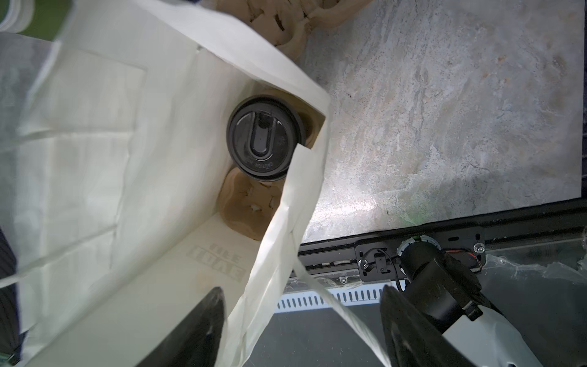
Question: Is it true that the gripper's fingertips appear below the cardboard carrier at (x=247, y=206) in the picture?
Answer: Yes.

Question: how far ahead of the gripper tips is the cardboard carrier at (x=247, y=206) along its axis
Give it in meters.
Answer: Looks like 0.233 m.

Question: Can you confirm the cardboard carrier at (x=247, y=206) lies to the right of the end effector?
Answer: No.

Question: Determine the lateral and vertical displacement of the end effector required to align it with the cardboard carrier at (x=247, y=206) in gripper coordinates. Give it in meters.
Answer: The gripper should go 0.089 m to the left and 0.105 m down.

